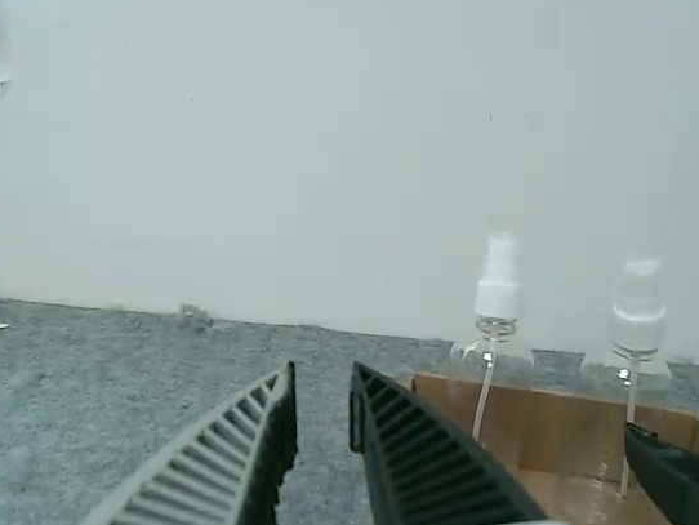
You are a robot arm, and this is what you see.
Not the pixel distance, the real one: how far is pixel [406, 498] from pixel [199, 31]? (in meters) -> 0.424
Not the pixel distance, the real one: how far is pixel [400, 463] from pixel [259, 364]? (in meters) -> 0.362
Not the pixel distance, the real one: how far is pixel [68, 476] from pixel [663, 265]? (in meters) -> 0.437
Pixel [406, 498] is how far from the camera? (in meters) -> 0.087
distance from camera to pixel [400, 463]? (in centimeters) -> 9.5
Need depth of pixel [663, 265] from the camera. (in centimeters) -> 45.1
